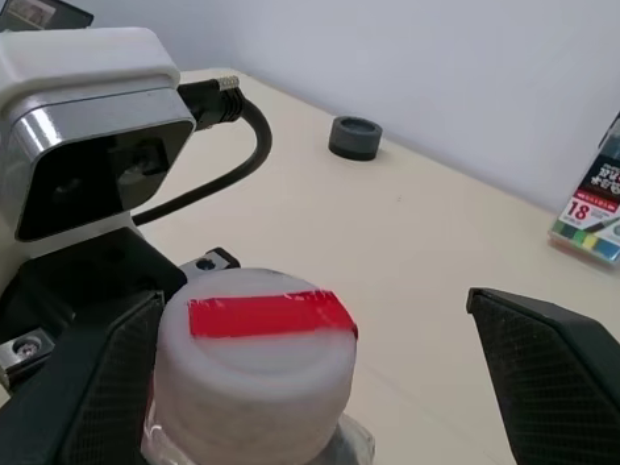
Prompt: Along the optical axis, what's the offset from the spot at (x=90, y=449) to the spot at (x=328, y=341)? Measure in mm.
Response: 43 mm behind.

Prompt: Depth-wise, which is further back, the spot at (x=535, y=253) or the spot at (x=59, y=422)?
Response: The spot at (x=535, y=253) is deeper.

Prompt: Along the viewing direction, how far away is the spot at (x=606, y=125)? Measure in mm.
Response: Somewhere near 606 mm.

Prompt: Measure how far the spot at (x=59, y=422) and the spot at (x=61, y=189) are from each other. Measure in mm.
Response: 76 mm or so.

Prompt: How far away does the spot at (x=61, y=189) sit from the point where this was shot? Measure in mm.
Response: Estimated at 119 mm.

